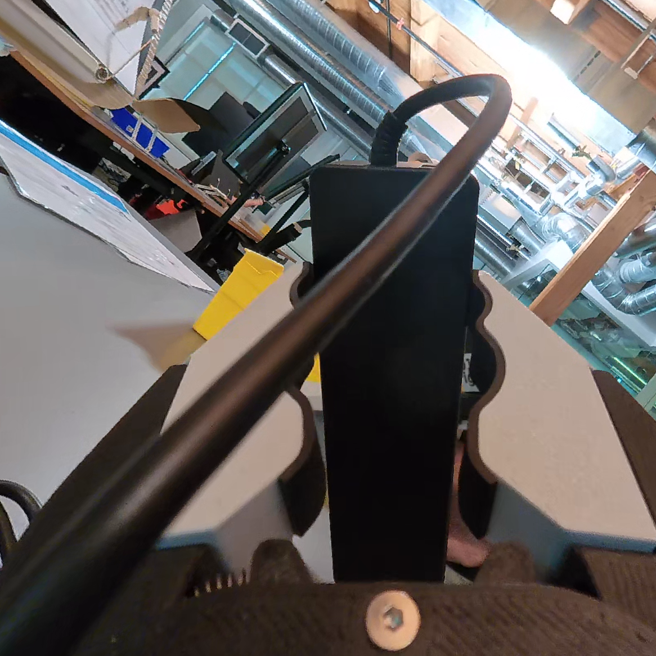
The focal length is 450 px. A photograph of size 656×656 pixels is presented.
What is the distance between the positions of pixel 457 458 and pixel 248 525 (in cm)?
23.2

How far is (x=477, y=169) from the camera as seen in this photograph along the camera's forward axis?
4.63 metres

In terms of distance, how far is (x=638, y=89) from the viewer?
2.29 m

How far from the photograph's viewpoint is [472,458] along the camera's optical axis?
0.234 ft

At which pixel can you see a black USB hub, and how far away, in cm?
(392, 356), 13.3 cm

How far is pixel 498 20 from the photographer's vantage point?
7.988 ft

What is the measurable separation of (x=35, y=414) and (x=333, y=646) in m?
0.23

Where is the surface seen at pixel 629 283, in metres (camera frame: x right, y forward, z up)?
(2.813, 3.777, 0.415)

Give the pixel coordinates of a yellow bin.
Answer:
[240,292]

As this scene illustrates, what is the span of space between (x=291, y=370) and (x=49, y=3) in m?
0.35

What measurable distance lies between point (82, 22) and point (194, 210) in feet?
10.60

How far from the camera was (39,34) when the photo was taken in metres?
0.31

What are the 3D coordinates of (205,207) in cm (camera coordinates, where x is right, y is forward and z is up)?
(-86.7, 354.6, 90.5)

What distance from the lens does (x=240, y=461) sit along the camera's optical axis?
77 mm

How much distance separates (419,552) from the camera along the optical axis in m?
0.15

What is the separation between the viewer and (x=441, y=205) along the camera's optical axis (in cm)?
8.1
